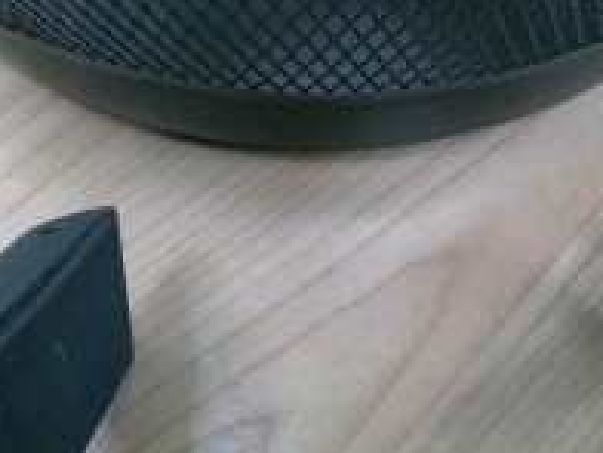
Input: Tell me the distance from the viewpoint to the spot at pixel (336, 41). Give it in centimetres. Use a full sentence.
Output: The spot at pixel (336, 41) is at a depth of 11.9 centimetres.
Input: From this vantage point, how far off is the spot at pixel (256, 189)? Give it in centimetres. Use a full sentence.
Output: The z-distance from the camera to the spot at pixel (256, 189) is 15.5 centimetres.
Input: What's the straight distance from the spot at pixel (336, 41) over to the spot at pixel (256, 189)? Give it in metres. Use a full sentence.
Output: The actual distance between the spot at pixel (336, 41) and the spot at pixel (256, 189) is close to 0.046 metres.
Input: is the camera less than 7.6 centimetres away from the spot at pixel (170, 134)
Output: No
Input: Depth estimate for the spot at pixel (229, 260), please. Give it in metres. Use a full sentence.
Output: In camera coordinates, the spot at pixel (229, 260) has a depth of 0.147 metres.
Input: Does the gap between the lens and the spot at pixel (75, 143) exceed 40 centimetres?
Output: No
